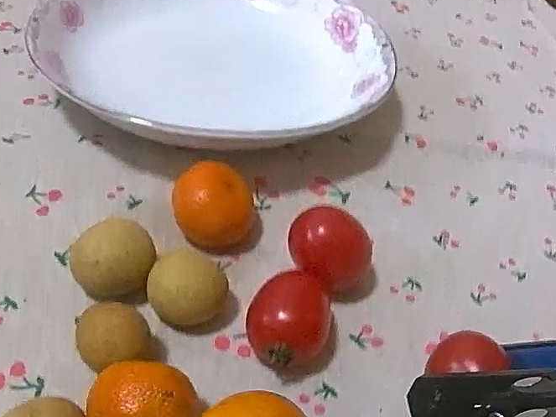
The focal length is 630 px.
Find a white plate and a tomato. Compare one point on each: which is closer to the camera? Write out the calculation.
White plate: at (211, 52), depth: about 32.4 cm
Tomato: at (328, 242), depth: about 22.3 cm
Comparison: 22.3 < 32.4
Closer: tomato
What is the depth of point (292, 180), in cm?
27.8
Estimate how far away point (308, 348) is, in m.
0.209
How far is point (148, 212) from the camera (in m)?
0.254
